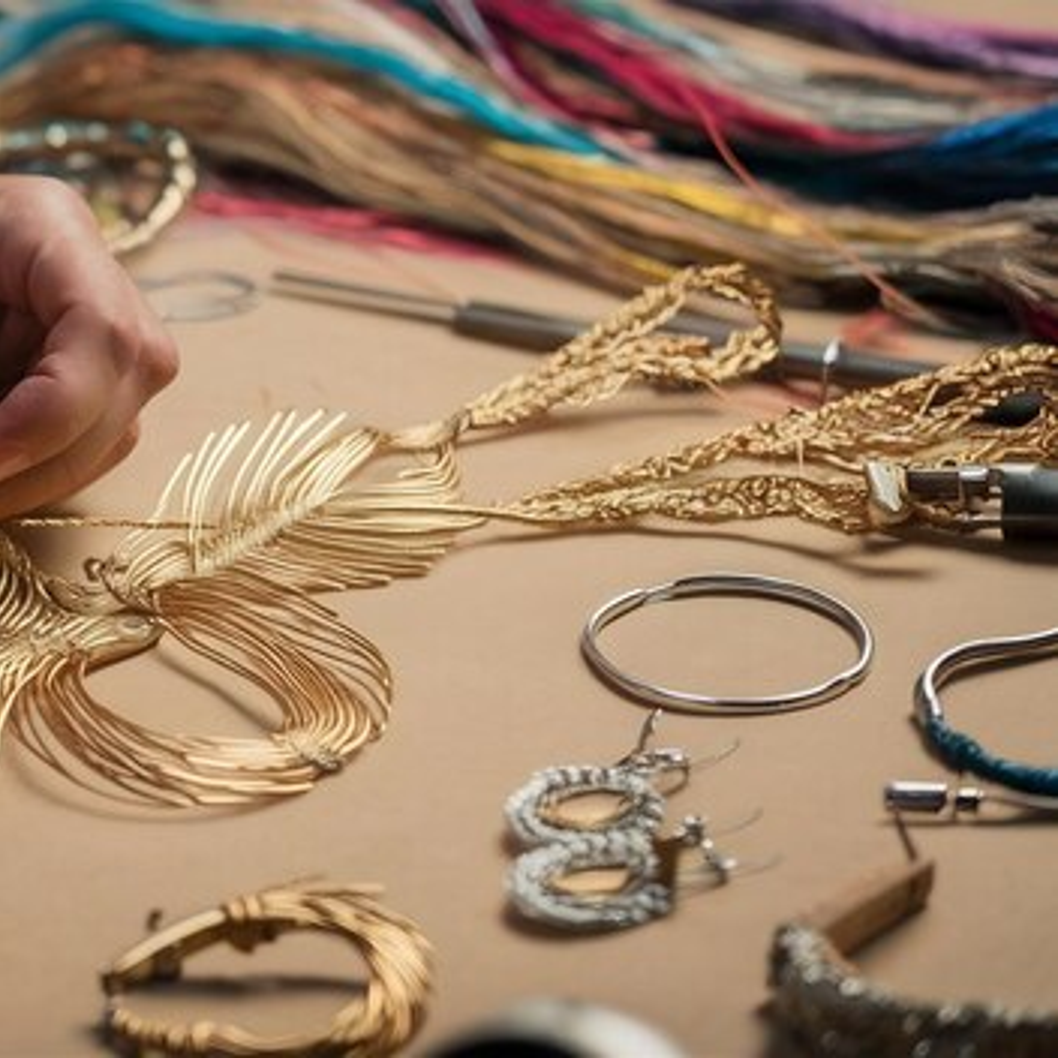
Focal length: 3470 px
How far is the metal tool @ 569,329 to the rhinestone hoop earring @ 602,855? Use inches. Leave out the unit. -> 8.4
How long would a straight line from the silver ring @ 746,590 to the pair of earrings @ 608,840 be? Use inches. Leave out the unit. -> 3.8
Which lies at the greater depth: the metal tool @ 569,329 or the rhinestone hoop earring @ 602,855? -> metal tool
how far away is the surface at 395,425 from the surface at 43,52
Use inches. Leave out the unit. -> 8.8
